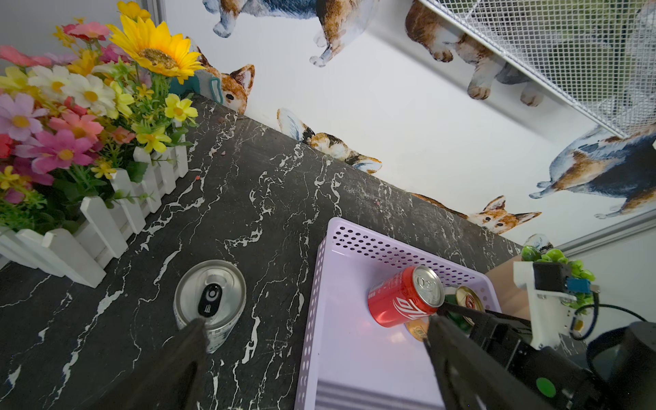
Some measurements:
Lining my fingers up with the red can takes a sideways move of 4.8 inches right.
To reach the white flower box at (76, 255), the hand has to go left.
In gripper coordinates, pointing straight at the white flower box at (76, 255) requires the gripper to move down.
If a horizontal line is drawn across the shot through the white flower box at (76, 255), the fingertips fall below it.
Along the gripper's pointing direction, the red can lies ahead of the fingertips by 6.6 inches.
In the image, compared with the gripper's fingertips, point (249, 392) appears lower.
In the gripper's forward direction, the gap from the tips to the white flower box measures 4.6 inches.
